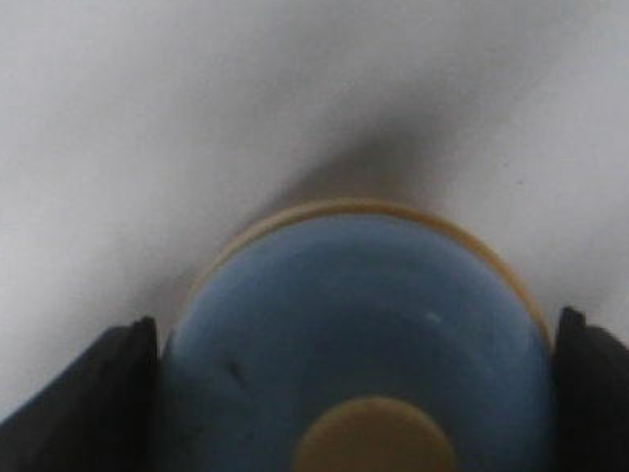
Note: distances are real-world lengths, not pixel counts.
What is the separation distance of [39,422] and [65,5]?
0.091 meters

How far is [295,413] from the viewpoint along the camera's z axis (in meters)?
0.098

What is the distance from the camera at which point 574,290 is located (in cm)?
15.6

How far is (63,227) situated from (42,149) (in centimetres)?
1.5

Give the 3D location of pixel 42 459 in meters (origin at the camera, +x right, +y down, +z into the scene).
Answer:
(-0.028, 0.023, 0.085)

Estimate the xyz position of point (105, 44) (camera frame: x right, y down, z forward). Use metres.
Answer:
(-0.040, -0.037, 0.153)

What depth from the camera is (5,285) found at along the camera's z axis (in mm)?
154

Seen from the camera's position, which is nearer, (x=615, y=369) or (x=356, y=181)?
(x=615, y=369)

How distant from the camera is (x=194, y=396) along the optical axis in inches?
4.08

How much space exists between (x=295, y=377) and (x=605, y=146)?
0.090 meters

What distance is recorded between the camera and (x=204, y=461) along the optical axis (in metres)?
0.102

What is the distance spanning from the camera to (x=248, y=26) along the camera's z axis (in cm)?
15.4

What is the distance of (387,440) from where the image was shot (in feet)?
0.313

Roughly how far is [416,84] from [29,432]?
0.097m

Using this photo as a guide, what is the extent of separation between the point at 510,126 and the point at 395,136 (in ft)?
0.076

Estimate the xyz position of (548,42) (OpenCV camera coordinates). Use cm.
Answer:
(4.7, -3.9, 15.5)

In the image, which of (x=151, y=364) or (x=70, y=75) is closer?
(x=151, y=364)

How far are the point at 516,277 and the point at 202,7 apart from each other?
0.080 meters

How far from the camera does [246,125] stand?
15.4 cm

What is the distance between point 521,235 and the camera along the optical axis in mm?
156

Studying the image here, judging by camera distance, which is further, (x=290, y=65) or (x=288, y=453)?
(x=290, y=65)
